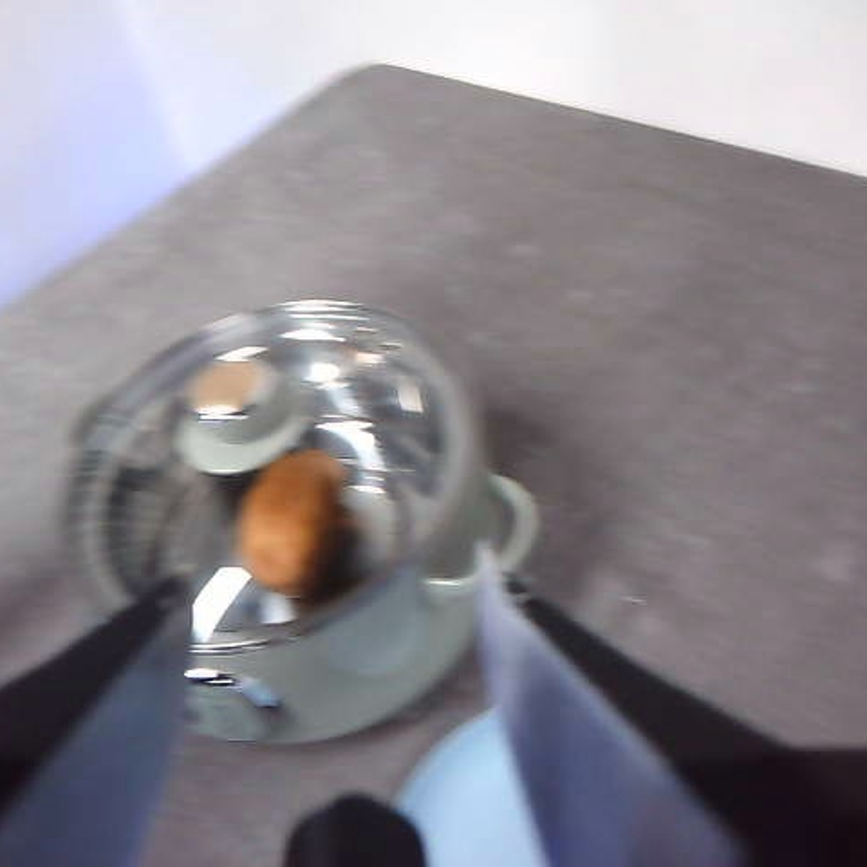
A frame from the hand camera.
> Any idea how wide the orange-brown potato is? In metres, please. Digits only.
0.058
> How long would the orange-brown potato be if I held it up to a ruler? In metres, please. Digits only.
0.086
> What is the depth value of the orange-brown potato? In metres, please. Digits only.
0.459
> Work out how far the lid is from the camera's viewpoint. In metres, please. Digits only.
0.521
